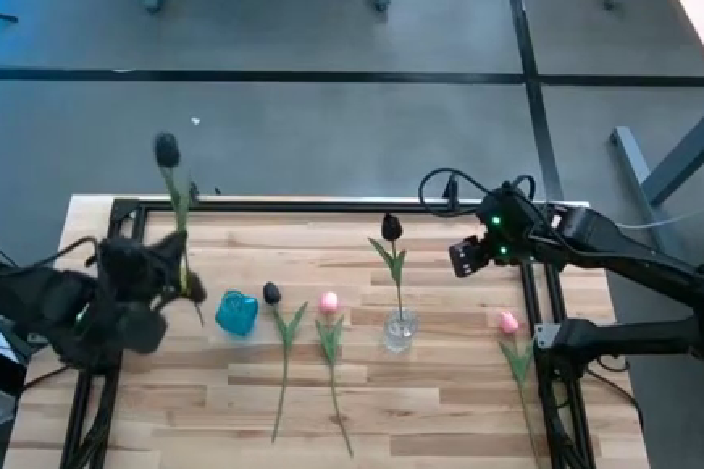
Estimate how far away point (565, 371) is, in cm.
93.9
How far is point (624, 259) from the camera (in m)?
0.69
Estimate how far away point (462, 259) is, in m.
0.85
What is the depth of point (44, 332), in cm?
86.4
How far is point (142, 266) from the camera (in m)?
0.69
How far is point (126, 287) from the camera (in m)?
0.70
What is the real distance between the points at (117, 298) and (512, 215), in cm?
56.6
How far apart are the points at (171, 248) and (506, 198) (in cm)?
49.2
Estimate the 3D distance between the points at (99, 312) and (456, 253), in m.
0.55
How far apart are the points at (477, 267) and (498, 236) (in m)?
0.06
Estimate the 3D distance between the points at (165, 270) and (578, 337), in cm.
69.9
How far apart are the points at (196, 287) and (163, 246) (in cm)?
11.0
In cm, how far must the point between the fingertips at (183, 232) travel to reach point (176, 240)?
2.5
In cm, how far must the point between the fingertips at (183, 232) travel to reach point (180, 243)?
2.6
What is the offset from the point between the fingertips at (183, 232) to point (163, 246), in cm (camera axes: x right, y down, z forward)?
-2.2, 2.4, -2.6
